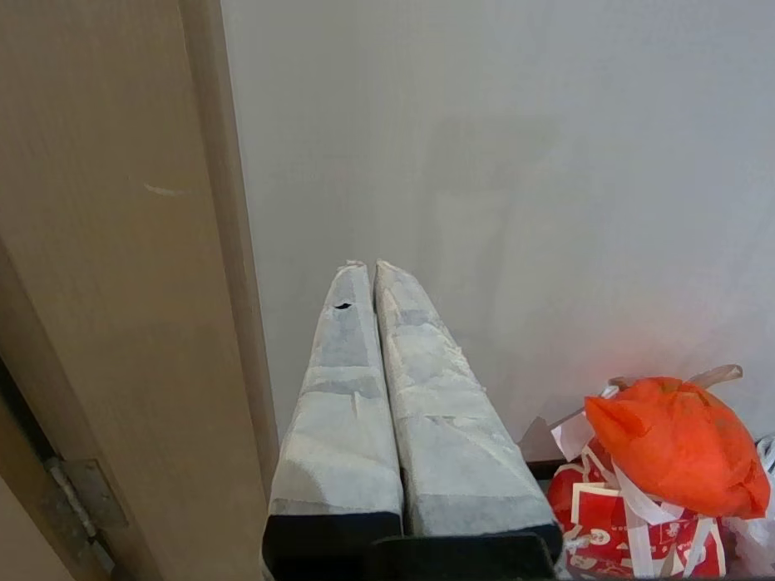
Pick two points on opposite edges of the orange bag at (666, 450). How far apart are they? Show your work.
Real size ~ 18.7 cm
Edges: (613, 457), (753, 440)
Size in the image = sqrt((753 - 613)**2 + (457 - 440)**2) = 141 px
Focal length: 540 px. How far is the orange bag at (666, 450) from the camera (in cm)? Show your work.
Depth = focal length * real size / size in the image = 540 * 18.7 / 141 = 71.6 cm
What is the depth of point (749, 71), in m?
0.55
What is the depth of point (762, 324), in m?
0.79
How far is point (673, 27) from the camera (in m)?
0.52
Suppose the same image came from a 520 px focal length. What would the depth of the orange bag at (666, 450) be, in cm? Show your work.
Depth = focal length * real size / size in the image = 520 * 18.7 / 141 = 69.0 cm
